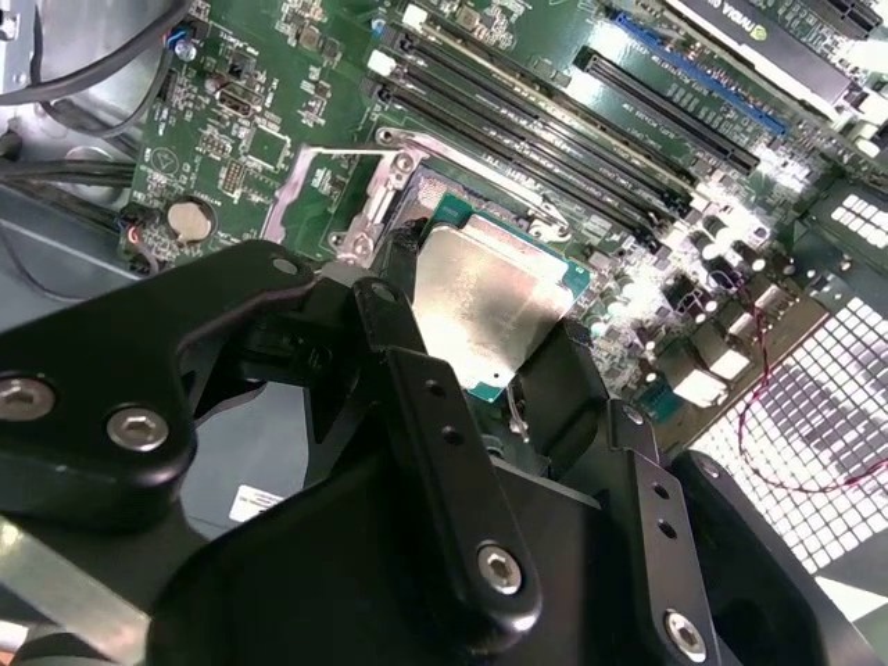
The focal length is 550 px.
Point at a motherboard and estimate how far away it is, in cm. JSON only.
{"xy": [630, 146], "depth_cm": 24.1}
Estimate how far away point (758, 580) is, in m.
0.094
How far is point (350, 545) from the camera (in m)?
0.067
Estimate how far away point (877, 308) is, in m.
0.229
